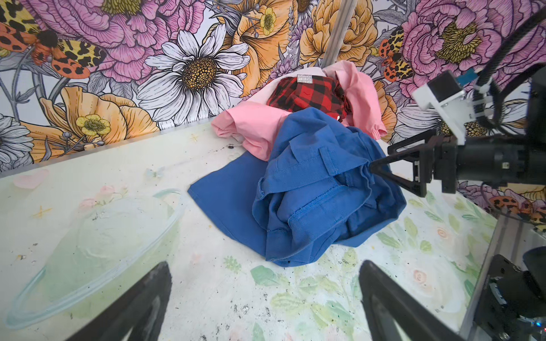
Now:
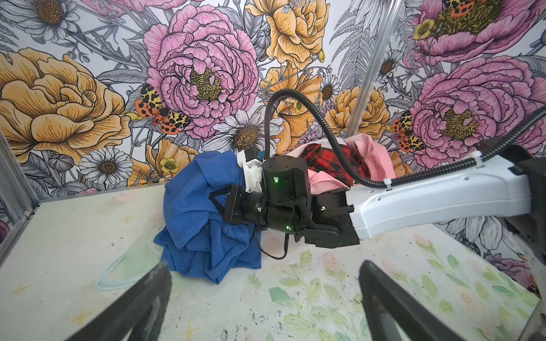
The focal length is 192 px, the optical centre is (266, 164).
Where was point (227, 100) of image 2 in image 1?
[158, 14]
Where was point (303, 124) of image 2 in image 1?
[273, 52]
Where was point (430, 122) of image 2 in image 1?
[425, 42]
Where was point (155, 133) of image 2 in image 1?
[48, 78]
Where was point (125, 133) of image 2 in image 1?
out of view
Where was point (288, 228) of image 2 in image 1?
moved
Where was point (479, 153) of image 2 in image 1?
moved
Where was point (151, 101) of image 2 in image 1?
[12, 19]
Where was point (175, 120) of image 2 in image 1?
[76, 54]
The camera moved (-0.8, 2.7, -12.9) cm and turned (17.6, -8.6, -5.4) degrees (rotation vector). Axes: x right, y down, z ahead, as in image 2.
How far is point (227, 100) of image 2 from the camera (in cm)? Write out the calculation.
Match in image 1: (158, 14)
Lens distortion: small, but non-square pixels can throw off triangulation
Depth by eye ≈ 65.0 cm
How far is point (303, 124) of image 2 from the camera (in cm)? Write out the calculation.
Match in image 1: (273, 52)
Lens distortion: small, but non-square pixels can throw off triangulation
Depth by eye ≈ 84.1 cm
